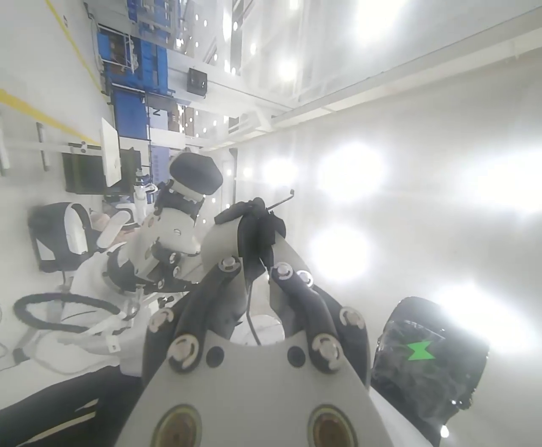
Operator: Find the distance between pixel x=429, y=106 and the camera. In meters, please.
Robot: Estimated at 3.137 m.
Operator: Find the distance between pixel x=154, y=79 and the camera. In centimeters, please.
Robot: About 472.0 cm from the camera.
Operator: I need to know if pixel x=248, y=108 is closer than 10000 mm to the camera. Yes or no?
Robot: Yes.
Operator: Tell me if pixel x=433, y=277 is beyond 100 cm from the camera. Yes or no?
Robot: Yes.
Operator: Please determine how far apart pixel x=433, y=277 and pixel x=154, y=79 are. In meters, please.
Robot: That's roughly 7.323 m.
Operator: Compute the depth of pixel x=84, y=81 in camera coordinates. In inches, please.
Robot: 127.6 in from the camera.
